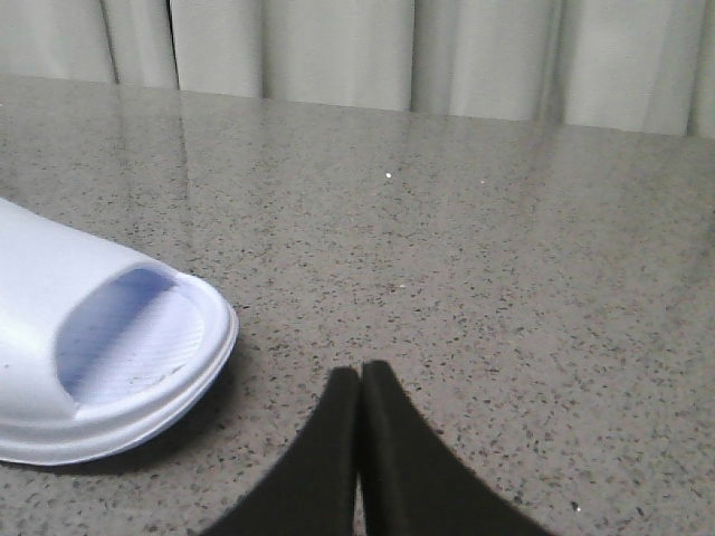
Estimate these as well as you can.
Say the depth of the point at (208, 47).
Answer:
605 mm
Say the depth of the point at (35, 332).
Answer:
172 mm
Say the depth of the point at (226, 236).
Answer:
325 mm
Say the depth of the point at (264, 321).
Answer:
254 mm
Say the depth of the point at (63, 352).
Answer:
183 mm
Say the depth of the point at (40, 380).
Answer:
165 mm
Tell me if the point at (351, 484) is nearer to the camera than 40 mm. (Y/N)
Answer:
N
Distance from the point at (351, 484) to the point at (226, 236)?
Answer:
268 mm
